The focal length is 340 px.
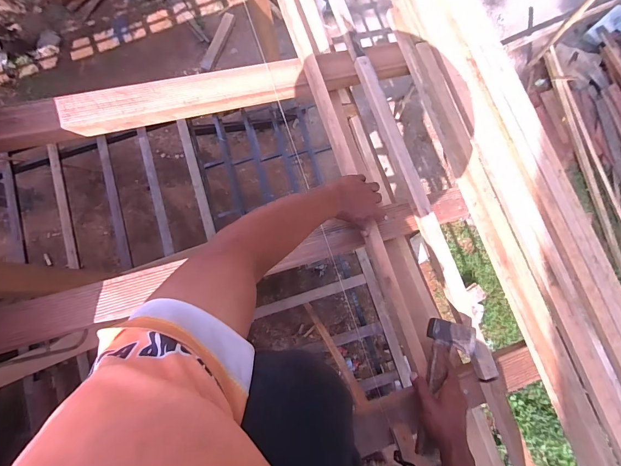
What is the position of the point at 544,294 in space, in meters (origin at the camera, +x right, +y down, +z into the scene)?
(0.514, 0.134, 0.730)

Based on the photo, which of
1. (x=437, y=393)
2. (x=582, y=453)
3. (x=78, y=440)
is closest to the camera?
(x=78, y=440)

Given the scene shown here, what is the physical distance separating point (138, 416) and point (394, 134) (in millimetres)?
724

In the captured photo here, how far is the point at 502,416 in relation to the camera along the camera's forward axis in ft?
2.12

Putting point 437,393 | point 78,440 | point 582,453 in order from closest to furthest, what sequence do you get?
1. point 78,440
2. point 437,393
3. point 582,453

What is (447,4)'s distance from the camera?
904 mm

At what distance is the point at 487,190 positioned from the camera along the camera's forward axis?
76.2cm

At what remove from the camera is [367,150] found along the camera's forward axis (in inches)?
32.12

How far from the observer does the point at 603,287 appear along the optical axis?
2.452 ft

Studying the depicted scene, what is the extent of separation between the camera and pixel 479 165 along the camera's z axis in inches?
30.78

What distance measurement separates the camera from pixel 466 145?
0.79 m

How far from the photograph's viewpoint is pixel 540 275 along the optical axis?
0.74 meters

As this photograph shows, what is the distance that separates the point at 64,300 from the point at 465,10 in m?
1.14

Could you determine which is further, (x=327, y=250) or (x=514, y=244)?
(x=514, y=244)

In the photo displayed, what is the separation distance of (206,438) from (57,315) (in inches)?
22.21

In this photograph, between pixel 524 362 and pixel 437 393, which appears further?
pixel 524 362

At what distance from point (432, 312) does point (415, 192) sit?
271mm

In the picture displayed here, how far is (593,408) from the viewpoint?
68.6 cm

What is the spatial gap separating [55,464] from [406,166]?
71.2 centimetres

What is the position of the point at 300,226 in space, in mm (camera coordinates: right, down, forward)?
(-13, -10, 476)

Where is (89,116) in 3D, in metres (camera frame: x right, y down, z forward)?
(-0.443, -0.234, 0.688)

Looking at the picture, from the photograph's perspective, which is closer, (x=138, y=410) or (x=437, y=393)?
(x=138, y=410)

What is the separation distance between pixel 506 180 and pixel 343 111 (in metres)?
0.42
